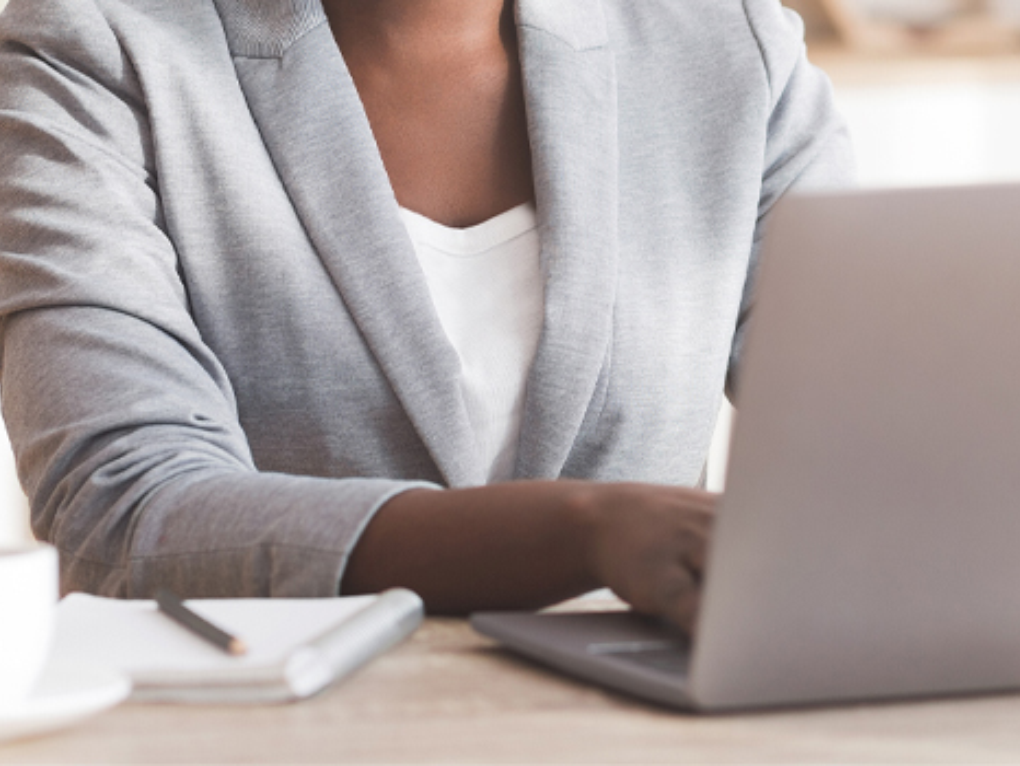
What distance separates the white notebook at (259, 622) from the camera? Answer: Along the camera's viewing axis, the white notebook at (259, 622) is 168 cm out.
